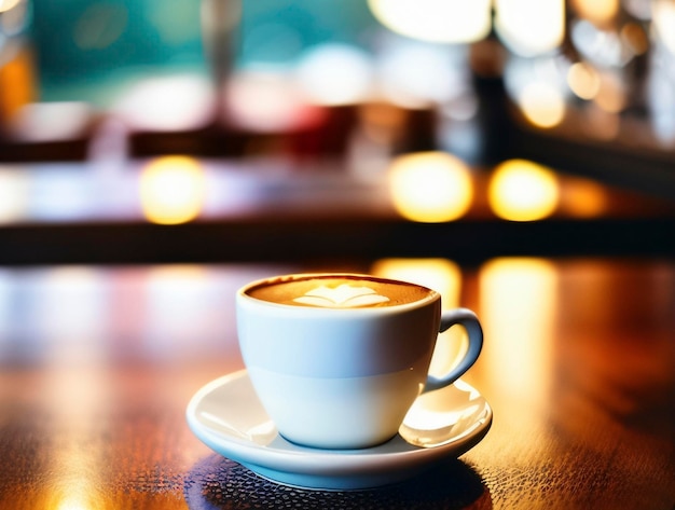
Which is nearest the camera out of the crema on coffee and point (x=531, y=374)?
The crema on coffee.
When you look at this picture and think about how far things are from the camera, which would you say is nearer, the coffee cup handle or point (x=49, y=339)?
The coffee cup handle.
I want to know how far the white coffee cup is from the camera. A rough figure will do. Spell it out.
Fifty-nine centimetres.
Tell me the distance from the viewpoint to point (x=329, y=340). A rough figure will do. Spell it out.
Fifty-nine centimetres.
